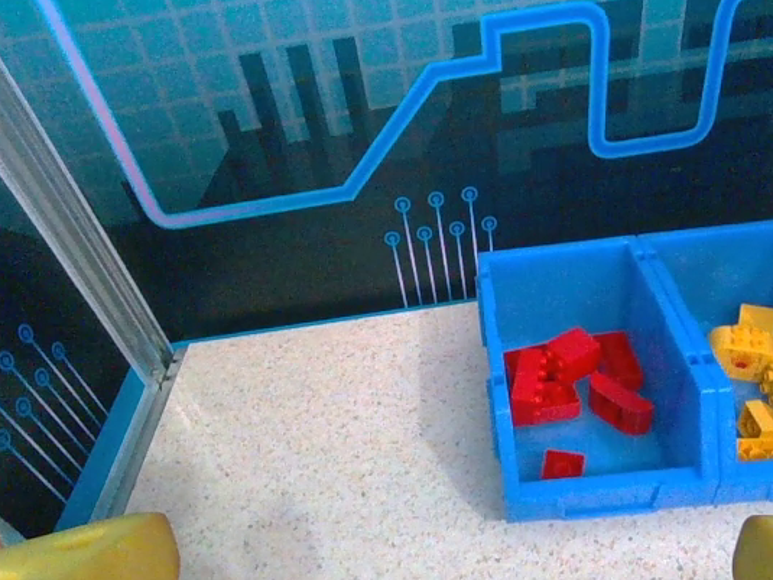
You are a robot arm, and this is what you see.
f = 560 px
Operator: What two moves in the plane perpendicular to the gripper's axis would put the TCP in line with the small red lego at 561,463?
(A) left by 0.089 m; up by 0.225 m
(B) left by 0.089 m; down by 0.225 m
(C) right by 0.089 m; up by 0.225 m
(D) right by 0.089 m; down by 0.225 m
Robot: D
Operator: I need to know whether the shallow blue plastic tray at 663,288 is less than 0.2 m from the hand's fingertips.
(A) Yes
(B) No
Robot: B
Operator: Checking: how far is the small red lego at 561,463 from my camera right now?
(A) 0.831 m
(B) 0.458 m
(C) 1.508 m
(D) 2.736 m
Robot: B
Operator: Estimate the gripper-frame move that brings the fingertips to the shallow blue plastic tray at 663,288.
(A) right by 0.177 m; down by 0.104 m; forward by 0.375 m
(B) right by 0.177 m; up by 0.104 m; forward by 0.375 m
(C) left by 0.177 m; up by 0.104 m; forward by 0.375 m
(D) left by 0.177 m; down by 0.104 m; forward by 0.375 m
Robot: A
